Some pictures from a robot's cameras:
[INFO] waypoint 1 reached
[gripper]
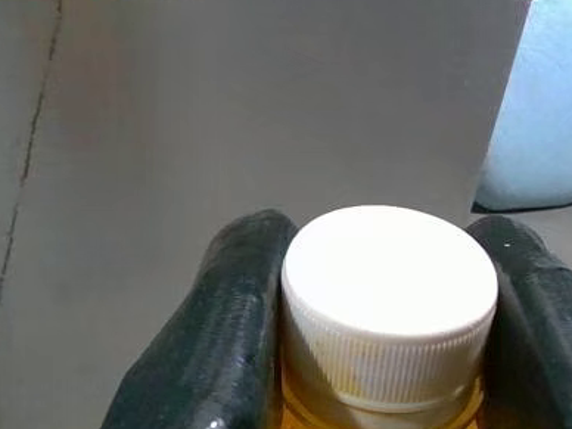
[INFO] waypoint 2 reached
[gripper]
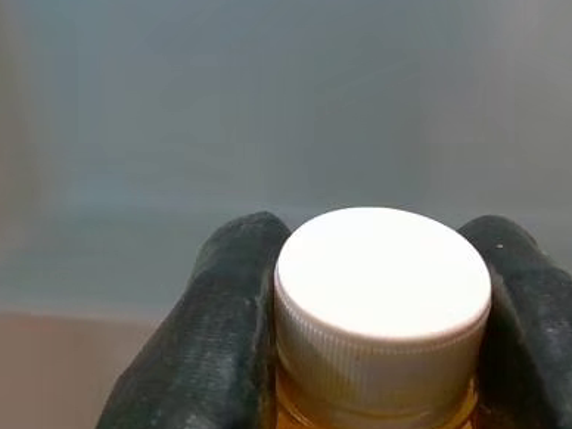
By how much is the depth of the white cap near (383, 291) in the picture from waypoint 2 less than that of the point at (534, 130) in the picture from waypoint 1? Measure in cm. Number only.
76.9
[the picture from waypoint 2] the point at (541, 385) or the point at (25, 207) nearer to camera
point at (541, 385)
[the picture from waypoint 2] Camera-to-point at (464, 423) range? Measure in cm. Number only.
7.6
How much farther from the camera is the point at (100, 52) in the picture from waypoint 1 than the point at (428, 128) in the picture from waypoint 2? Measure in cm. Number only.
6.3
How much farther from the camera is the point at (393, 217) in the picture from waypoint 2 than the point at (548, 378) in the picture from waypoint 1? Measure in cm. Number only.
2.6
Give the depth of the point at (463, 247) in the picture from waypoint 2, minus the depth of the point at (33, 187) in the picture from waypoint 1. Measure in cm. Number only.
-21.4
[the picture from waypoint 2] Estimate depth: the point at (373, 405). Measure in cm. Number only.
7.1
